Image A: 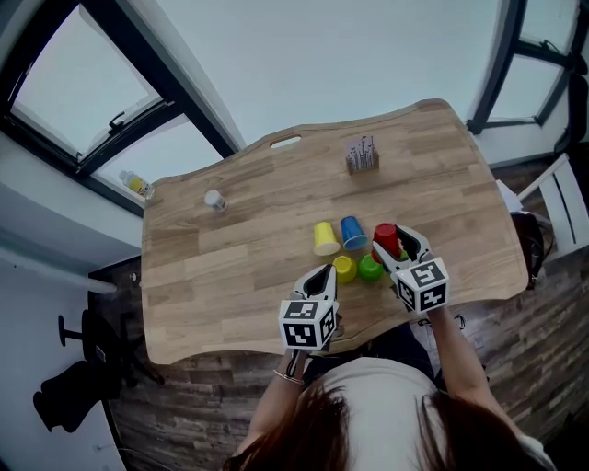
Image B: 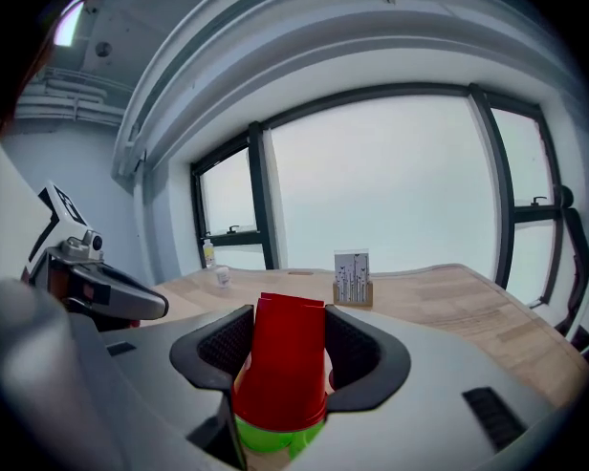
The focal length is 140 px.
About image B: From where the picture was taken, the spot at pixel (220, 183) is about 1234 mm away.
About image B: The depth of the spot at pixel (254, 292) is 496 mm.
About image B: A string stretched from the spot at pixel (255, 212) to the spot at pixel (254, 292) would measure 659 mm.
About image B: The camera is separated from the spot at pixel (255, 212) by 1023 mm.
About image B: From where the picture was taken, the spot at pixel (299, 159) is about 930 mm away.
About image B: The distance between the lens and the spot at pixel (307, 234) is 990 mm.
